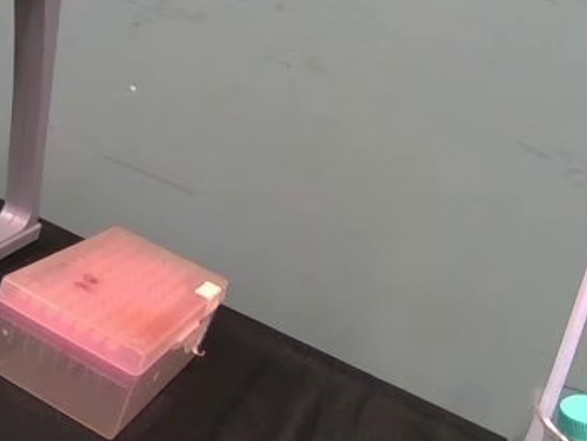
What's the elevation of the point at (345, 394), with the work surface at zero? It's 0.0 cm up.
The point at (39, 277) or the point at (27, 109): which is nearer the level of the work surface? The point at (39, 277) is lower.
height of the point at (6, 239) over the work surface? Its height is 1.6 cm.
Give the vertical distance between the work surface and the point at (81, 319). Its height is 5.4 cm.
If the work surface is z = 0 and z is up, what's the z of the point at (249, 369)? Its height is 0.0 cm.
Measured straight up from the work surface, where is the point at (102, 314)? It's 5.4 cm up.
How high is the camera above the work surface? The camera is at 22.5 cm.
